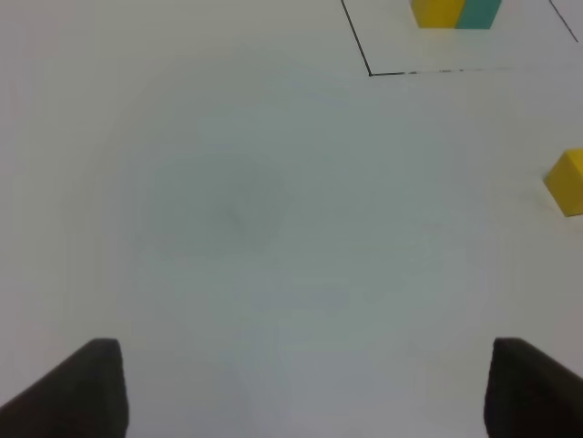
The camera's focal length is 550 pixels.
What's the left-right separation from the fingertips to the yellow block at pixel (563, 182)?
20.7 centimetres right.
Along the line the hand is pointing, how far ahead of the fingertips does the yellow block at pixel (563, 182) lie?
31.0 centimetres.
